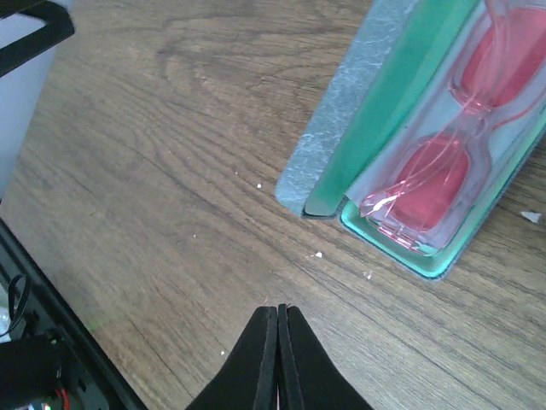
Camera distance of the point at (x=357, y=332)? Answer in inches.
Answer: around 8.0in
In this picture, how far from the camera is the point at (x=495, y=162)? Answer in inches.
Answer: around 6.7in
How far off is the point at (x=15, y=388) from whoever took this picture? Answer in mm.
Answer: around 296mm
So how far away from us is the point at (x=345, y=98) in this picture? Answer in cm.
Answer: around 13.3cm
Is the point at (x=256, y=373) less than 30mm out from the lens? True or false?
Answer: false
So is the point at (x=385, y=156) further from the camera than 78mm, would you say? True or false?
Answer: true
